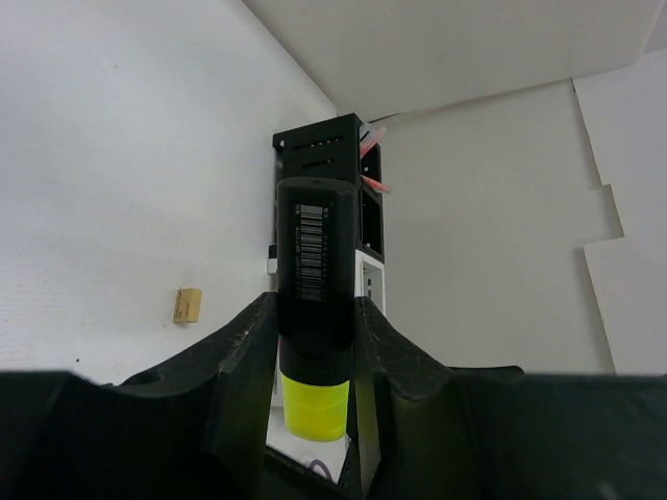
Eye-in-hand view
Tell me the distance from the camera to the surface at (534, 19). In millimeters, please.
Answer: About 610 millimeters from the camera.
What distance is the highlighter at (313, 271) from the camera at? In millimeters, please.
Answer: The depth is 128 millimeters.
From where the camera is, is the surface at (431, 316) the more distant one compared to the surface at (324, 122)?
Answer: Yes
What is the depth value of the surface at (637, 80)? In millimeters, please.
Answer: About 692 millimeters from the camera.
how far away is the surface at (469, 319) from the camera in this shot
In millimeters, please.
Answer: It's about 763 millimeters away.
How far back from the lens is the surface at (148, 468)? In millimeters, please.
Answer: Estimated at 51 millimeters.
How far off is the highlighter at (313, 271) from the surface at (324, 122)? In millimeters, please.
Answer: Roughly 468 millimeters.
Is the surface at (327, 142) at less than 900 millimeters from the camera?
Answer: Yes
